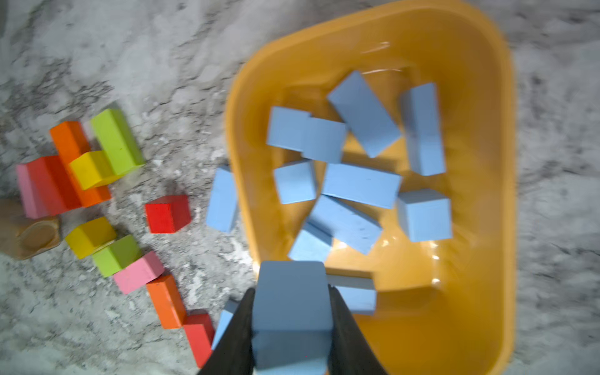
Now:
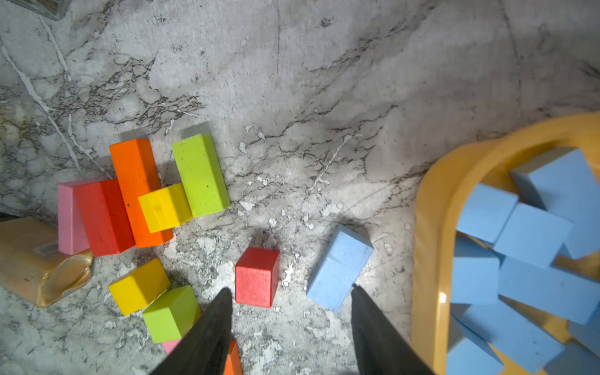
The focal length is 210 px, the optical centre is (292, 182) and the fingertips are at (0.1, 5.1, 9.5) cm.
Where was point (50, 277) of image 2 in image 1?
[20, 235]
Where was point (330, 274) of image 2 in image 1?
[217, 202]
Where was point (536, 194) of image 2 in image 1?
[336, 111]
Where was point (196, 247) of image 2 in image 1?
[129, 203]
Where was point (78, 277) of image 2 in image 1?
[49, 239]
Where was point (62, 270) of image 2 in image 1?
[32, 231]
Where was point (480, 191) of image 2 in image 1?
[280, 112]
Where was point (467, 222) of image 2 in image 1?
[277, 138]
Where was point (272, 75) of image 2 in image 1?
[153, 54]
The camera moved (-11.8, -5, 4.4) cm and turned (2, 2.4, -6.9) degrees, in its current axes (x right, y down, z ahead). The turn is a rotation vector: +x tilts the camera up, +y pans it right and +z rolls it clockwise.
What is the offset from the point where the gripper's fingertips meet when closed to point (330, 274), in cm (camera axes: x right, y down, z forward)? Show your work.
Same point in image 1: (217, 202)
Lens distortion: small
With the camera's turn undone = (217, 202) rotated by (-2, -2.4, 6.9) degrees = (204, 200)
Disparity in x = 204 − 330 = -126 px
Pixels from centre = 204 − 292 = -88 px
Depth = (focal length × move right − pixels from centre × move ahead) ÷ disparity = (210 × (-11.8) − (-88) × 4.4) ÷ (-126) = (-2478 − (-387.2)) ÷ (-126) = -2090.8 ÷ (-126) = 16.6 cm
Right of the camera ≈ 3.0 cm
Down from the camera ≈ 6.8 cm
Offset = (right, down, depth) − fingertips = (3.0, 6.8, 16.6) − (0.1, 5.1, 9.5) = (2.9, 1.7, 7.1) cm
Between the fingers? no
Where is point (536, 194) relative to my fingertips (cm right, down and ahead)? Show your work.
Same point in image 1: (336, 111)
Lens distortion: small
With the camera's turn undone = (336, 111) rotated by (-2, -2.4, 6.9) degrees = (334, 125)
Disparity in x = 334 − 536 = -202 px
Pixels from centre = 334 − 292 = 42 px
Depth = (focal length × move right − pixels from centre × move ahead) ÷ disparity = (210 × (-11.8) − 42 × 4.4) ÷ (-202) = (-2478 − 184.8) ÷ (-202) = -2662.8 ÷ (-202) = 13.2 cm
Right of the camera = (x − centre x) × depth ÷ focal length = (536 − 292) × 13.2 ÷ 210 = 15.3 cm
Down from the camera = (y − centre y) × depth ÷ focal length = (194 − 182) × 13.2 ÷ 210 = 0.8 cm
Offset = (right, down, depth) − fingertips = (15.3, 0.8, 13.2) − (0.1, 5.1, 9.5) = (15.2, -4.3, 3.7) cm
Between the fingers? no
